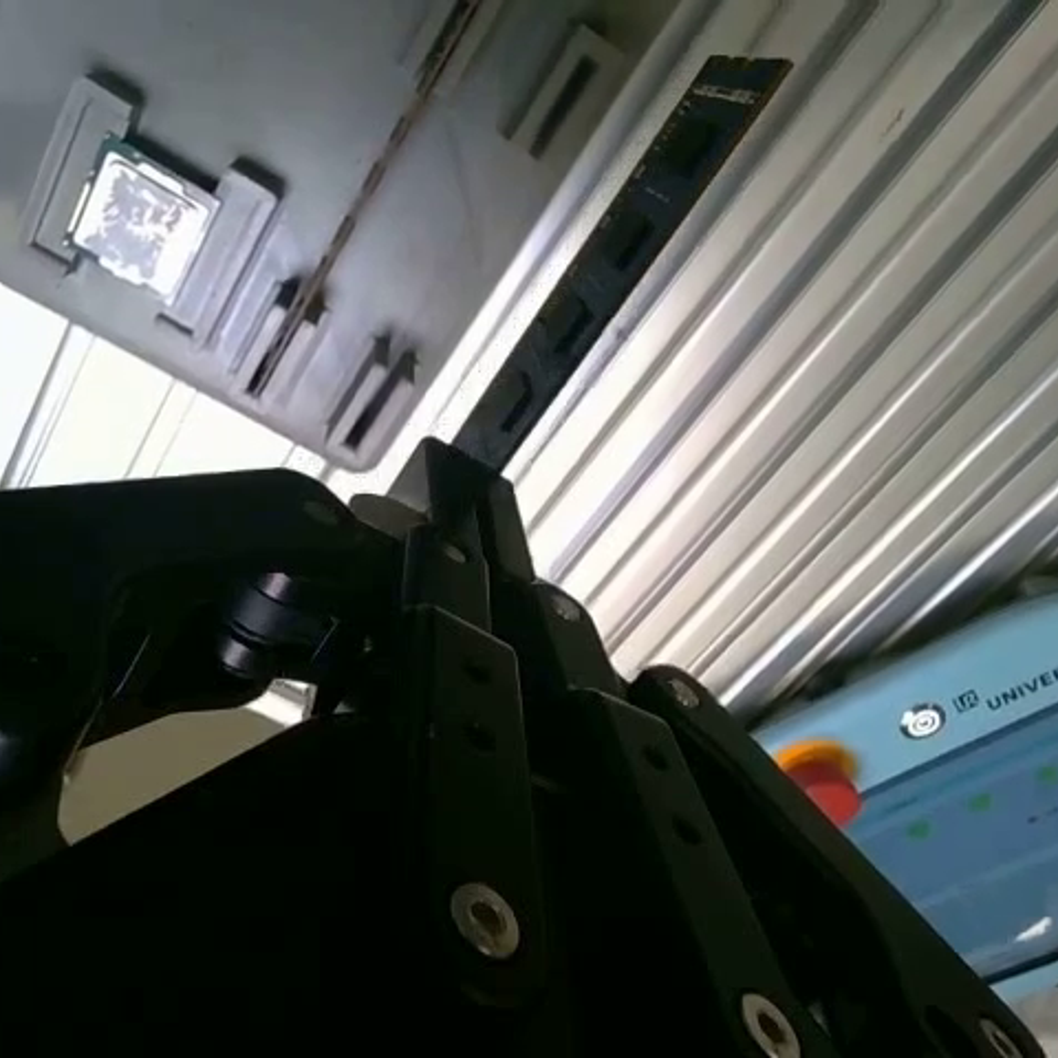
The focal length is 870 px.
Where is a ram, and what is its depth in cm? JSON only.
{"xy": [622, 245], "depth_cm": 14.1}
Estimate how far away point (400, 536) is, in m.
0.121
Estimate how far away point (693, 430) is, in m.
0.319
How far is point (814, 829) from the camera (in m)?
0.096
